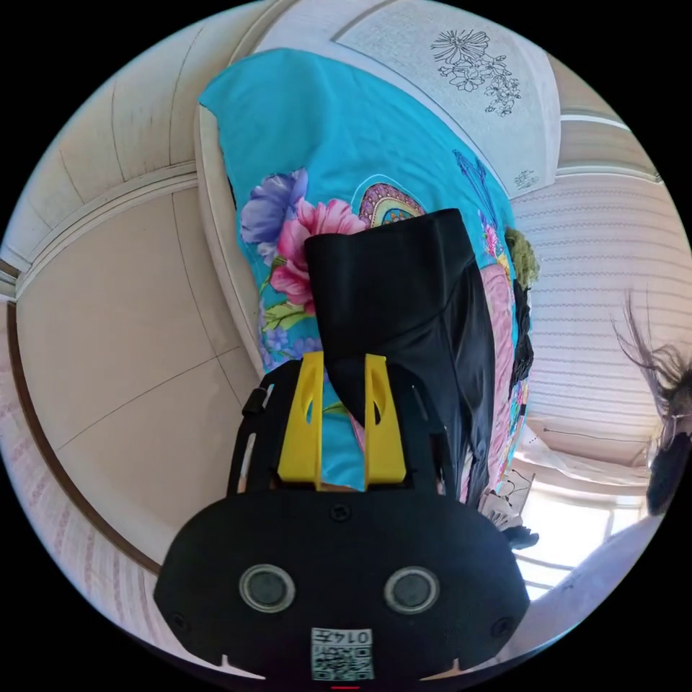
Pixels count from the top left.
How far is the spot at pixel (240,385) from the spot at pixel (232,373) in cm? Roughly is fine. Digits only.
=> 5
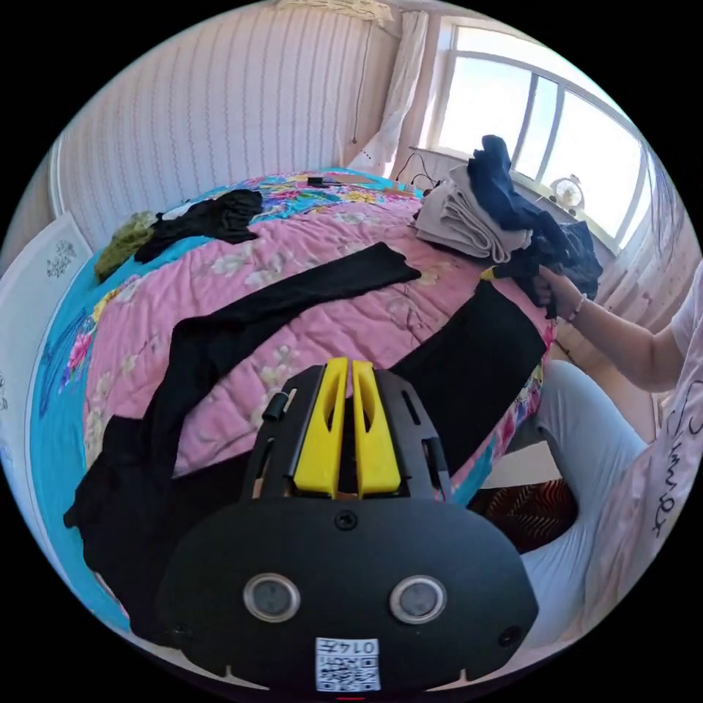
How far is the spot at pixel (432,244) from the spot at pixel (203,336) in cm? Roughly is fine. Digits only.
=> 70
